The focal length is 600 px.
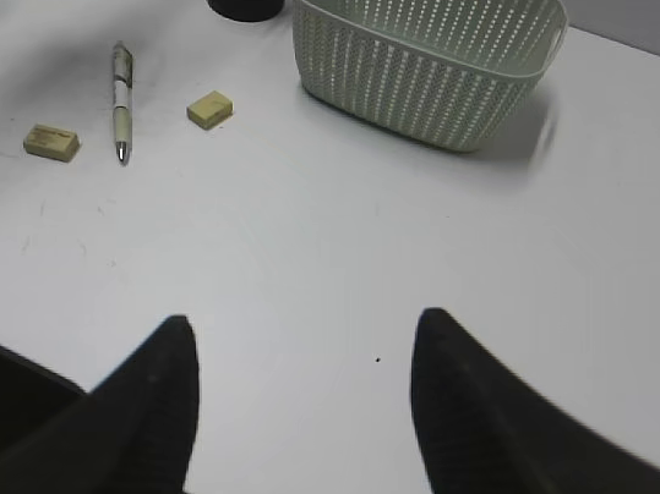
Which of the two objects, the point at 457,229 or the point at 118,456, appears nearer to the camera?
the point at 118,456

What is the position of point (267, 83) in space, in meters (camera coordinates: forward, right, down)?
(0.521, -0.055, -0.143)

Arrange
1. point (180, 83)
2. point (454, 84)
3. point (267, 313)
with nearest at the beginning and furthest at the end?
point (267, 313), point (454, 84), point (180, 83)

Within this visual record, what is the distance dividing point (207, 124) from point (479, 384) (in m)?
0.42

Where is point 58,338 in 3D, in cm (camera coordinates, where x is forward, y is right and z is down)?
(35.6, -16.1, 5.4)

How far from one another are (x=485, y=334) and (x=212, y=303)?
17.8 cm

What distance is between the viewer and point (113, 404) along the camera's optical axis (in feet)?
0.28

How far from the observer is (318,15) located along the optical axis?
17.48 inches

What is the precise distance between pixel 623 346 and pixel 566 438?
0.37 metres

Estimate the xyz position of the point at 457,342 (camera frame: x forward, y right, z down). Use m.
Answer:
(0.103, 0.022, 0.016)

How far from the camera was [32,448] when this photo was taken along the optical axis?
0.07 metres

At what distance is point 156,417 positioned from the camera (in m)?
0.09

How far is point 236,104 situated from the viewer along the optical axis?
19.66 inches

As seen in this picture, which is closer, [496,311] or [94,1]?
[496,311]

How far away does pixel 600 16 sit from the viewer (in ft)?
2.08

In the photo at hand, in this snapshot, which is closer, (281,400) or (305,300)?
(281,400)

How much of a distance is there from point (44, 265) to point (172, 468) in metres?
0.32

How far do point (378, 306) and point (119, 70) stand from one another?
0.959 feet

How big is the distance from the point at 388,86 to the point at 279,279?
6.95 inches

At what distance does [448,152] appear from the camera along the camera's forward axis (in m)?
0.50

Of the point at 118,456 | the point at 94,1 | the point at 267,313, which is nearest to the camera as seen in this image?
the point at 118,456

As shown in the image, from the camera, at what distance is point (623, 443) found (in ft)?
1.19

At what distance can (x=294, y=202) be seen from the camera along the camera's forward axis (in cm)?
44.3
